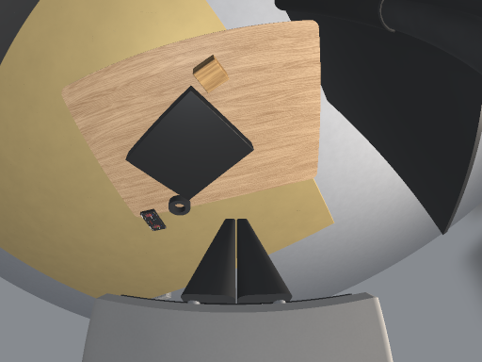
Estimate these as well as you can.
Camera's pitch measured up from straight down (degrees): 43
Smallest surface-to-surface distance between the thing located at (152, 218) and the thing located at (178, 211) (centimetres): 5
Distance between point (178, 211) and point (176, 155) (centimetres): 19
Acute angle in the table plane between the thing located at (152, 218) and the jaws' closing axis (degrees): 79
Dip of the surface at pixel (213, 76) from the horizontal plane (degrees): 0
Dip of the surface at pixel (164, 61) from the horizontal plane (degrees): 0
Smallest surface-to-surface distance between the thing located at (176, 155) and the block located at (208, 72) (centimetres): 2
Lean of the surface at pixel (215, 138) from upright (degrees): 90
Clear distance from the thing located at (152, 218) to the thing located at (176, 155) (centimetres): 11
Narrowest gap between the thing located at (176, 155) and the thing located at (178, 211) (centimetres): 2
